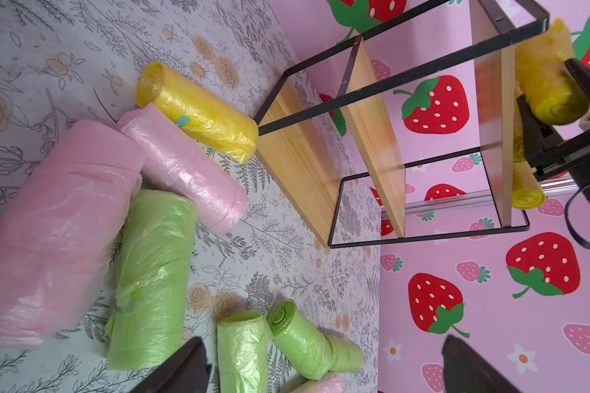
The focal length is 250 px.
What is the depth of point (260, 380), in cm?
28.7
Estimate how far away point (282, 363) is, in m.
0.382
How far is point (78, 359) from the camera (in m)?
0.193
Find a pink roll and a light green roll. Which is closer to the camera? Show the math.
Pink roll: at (179, 168), depth ≈ 24.6 cm
Light green roll: at (299, 340), depth ≈ 35.9 cm
Comparison: 24.6 < 35.9
Closer to the camera: pink roll
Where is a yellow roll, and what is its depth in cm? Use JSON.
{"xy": [217, 125], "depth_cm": 29.2}
